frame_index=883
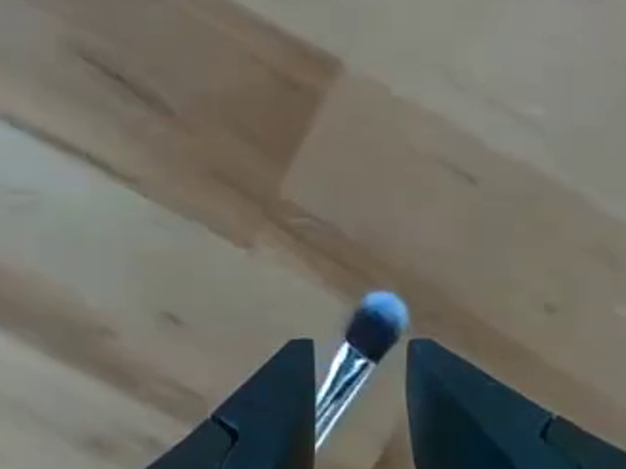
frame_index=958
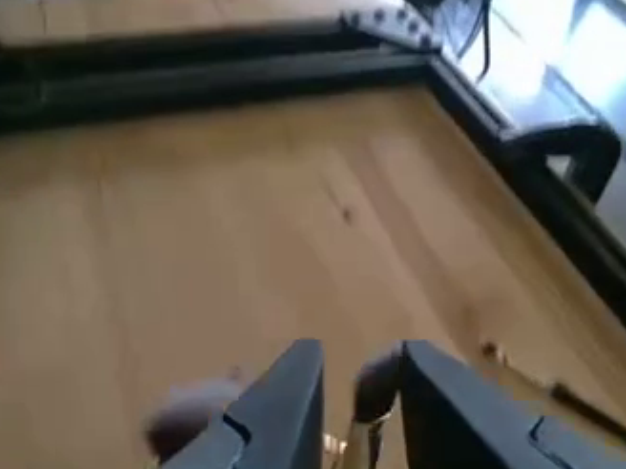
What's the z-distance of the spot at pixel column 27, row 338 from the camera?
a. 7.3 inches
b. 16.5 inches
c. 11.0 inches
c
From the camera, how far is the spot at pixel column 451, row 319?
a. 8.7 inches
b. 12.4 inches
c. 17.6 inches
b
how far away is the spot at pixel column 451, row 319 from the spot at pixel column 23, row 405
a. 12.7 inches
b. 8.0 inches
b
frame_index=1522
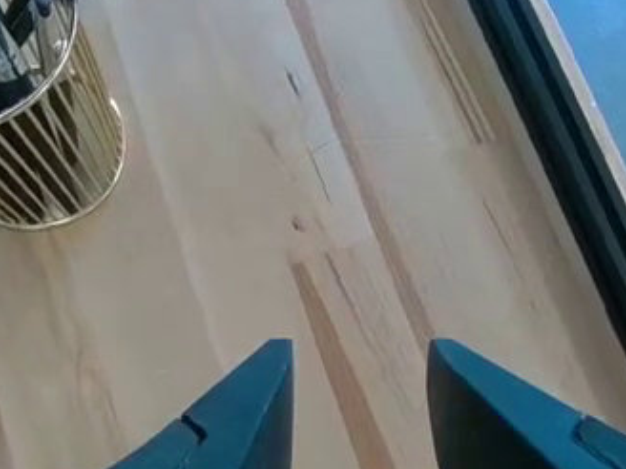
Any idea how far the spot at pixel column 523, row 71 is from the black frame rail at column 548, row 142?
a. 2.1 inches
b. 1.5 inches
b
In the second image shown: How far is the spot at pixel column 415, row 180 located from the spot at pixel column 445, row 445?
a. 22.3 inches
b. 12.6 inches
b
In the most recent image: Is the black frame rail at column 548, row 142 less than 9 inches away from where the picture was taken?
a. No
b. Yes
a
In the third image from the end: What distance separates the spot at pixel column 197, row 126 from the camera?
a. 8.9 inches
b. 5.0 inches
b
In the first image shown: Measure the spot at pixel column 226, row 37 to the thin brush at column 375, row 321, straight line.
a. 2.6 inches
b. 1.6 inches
a
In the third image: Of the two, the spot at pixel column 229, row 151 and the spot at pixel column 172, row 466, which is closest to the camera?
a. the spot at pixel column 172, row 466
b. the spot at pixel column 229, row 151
a
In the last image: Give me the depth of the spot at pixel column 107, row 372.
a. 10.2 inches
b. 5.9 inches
a
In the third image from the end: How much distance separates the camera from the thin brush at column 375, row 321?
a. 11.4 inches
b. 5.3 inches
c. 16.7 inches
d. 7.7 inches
b
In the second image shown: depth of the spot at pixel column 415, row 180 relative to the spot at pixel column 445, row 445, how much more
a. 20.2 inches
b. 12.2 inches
b
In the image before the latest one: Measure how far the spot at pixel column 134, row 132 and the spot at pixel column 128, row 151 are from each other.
0.7 inches
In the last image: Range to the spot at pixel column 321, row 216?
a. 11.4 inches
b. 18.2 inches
a
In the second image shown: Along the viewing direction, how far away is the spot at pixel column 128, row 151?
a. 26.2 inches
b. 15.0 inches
b
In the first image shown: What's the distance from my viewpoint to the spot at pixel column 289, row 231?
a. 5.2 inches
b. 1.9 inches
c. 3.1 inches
a
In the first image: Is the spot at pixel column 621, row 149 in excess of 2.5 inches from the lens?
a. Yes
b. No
a
